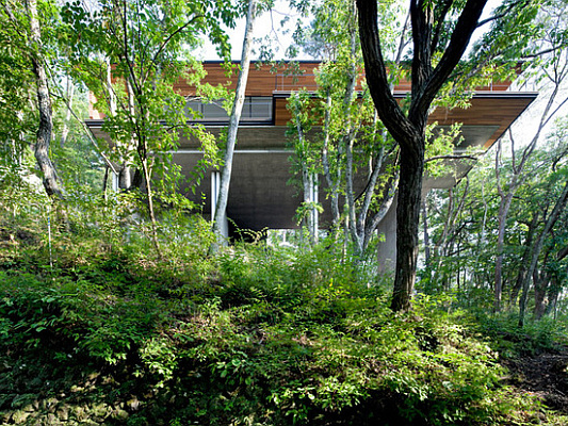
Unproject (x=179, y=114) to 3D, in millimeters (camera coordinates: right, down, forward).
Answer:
(-1534, -1443, 4381)

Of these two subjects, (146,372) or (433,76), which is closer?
(146,372)

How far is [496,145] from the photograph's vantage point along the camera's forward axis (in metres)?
11.3

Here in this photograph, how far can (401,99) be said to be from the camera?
7.50 meters

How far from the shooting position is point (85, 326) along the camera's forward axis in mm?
3135

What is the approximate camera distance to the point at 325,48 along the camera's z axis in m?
7.61

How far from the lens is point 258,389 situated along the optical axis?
3.09m

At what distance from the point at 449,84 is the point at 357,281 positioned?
415 centimetres

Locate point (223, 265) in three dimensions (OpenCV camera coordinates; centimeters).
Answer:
(-92, 80, 456)

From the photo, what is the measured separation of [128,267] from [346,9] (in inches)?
246

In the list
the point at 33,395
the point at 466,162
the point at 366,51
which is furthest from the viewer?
the point at 466,162

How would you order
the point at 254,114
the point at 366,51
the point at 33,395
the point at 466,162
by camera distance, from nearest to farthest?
the point at 33,395, the point at 366,51, the point at 466,162, the point at 254,114

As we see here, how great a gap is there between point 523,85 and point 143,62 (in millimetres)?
11508

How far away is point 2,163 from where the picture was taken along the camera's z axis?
14.8 ft

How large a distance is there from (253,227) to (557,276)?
12.6 metres

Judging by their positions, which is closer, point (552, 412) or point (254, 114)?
point (552, 412)

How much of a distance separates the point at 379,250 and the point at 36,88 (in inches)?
444

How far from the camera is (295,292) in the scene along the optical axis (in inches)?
170

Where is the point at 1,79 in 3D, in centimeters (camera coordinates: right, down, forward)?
(-484, -229, 499)

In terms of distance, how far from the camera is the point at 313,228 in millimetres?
7541

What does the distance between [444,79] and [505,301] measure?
912 centimetres

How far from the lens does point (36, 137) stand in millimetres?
5291

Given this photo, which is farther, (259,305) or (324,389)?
(259,305)
